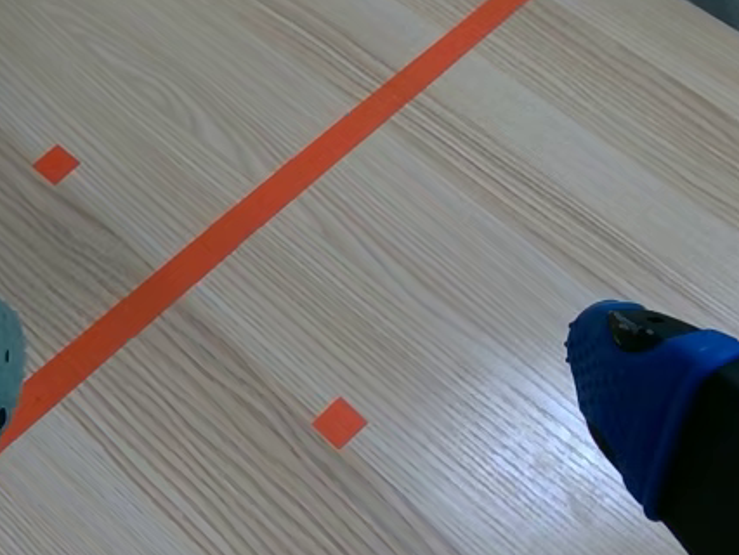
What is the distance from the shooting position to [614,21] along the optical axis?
1.554 feet

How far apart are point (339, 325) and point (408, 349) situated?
38 mm

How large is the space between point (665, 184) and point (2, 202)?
384 mm

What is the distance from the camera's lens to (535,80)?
44.3 cm

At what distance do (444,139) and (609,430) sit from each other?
0.330 metres

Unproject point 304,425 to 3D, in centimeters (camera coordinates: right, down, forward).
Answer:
(-3.2, 7.3, 32.9)

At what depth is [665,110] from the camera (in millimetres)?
441

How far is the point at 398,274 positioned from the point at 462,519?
13.1cm

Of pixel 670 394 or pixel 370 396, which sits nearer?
pixel 670 394

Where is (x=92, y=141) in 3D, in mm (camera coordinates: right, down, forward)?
(-160, -79, 393)

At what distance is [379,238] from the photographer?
0.380 metres

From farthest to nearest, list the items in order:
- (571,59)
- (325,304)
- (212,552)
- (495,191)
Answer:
1. (571,59)
2. (495,191)
3. (325,304)
4. (212,552)

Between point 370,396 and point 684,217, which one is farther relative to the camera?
point 684,217

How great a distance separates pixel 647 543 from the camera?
31.7 centimetres

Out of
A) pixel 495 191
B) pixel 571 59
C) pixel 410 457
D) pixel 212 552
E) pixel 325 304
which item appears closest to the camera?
pixel 212 552

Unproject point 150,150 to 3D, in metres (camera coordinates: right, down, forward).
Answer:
(-0.127, -0.074, 0.394)

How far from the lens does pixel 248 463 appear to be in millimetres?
318

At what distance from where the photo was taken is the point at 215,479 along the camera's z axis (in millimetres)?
313

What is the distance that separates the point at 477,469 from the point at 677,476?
0.804 feet

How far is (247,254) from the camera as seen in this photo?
36.9 cm

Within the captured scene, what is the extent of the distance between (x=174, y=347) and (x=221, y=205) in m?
0.087

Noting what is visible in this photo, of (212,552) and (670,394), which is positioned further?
(212,552)

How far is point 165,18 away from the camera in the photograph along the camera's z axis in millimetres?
441
